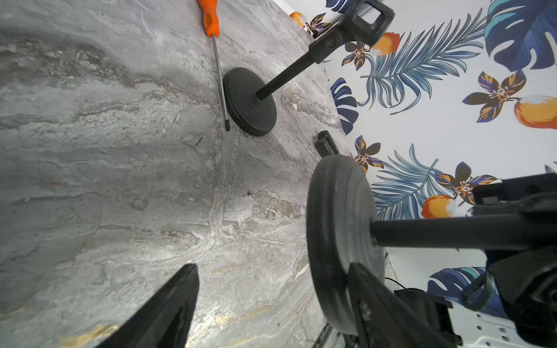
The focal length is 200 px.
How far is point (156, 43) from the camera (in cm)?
23.8
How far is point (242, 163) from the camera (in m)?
0.288
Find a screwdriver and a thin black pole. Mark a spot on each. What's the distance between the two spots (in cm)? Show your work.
Screwdriver: at (207, 23), depth ≈ 30.1 cm
Thin black pole: at (304, 61), depth ≈ 26.1 cm
Difference in the image plane ≈ 16.1 cm
Depth difference = 30.1 − 26.1 = 4.0 cm
Distance = √(difference in the image plane² + depth difference²) = √(16.1² + 4.0²) = 16.6 cm
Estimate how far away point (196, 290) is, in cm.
9.7
